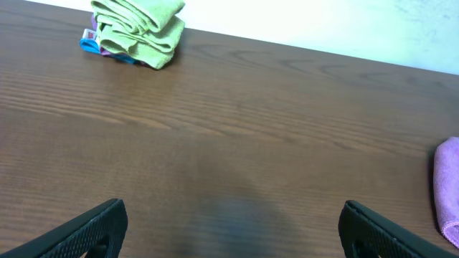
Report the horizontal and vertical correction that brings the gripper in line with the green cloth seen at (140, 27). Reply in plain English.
Needs 5.6 inches left and 2.2 inches up to point at the green cloth seen at (140, 27).
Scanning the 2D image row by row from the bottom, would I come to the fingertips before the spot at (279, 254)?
No.
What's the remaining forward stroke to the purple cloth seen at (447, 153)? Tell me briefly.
9.1 inches forward.
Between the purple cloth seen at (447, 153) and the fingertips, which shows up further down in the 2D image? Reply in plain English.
The fingertips are further down in the 2D image.
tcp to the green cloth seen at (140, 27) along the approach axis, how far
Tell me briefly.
Something like 12.8 inches.
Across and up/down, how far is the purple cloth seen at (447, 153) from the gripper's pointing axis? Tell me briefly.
The gripper should go 13.1 inches right and 4.6 inches down.
